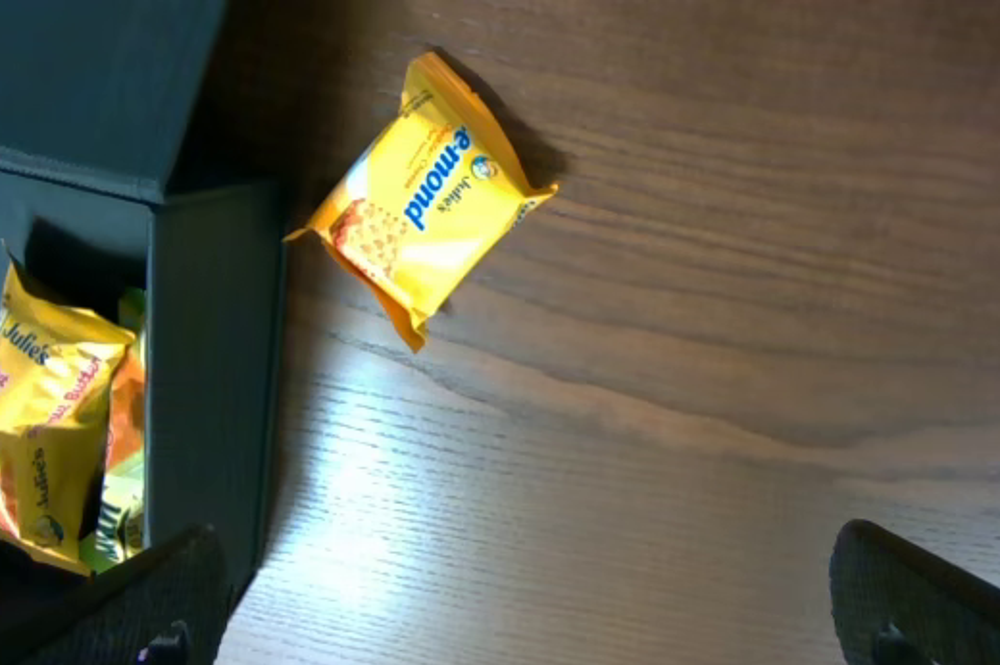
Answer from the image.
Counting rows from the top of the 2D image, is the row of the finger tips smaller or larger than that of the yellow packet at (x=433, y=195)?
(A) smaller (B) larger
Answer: B
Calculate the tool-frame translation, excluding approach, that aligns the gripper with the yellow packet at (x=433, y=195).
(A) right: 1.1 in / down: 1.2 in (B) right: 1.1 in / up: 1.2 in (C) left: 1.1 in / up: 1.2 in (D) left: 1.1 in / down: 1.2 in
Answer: C
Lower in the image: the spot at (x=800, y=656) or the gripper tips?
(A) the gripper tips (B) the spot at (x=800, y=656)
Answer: B
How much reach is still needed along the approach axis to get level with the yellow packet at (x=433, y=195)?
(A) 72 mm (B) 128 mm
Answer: B
